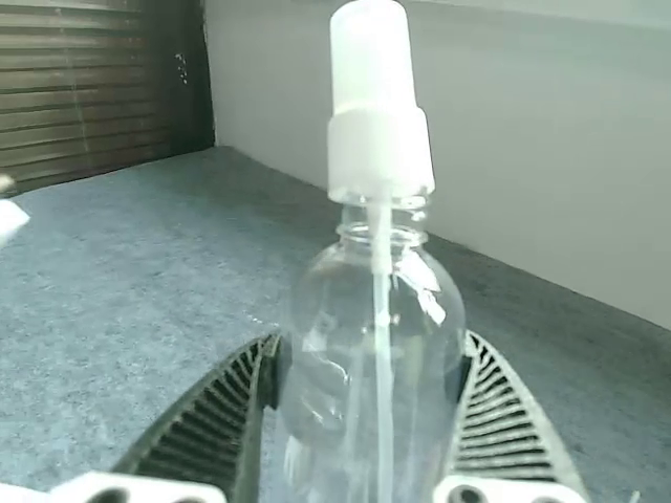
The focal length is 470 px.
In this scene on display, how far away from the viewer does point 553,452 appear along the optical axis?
0.271 feet

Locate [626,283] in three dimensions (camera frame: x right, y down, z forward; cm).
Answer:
(25.8, 2.9, 43.8)

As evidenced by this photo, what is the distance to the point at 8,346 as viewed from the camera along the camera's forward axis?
365 millimetres

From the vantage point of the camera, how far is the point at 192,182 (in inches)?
25.52

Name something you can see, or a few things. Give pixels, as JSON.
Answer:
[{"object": "clear bottle", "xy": [369, 315]}]

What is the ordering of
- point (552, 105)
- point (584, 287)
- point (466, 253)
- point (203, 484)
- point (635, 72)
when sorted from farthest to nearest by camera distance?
point (466, 253), point (584, 287), point (552, 105), point (635, 72), point (203, 484)

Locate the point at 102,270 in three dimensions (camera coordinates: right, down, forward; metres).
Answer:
(-0.236, 0.018, 0.458)

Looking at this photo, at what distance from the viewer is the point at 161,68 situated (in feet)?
2.314

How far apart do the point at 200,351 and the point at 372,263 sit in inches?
12.18

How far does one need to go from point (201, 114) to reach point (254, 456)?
0.772 meters

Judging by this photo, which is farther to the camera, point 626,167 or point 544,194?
point 544,194

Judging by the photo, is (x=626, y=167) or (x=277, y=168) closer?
(x=626, y=167)

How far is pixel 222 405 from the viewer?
91 mm

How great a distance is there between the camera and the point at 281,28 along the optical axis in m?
0.616

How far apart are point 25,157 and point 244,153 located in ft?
0.963

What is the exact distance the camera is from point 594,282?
45.7 centimetres

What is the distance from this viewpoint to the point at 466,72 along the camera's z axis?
0.470m

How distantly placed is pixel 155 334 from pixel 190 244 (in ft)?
0.474
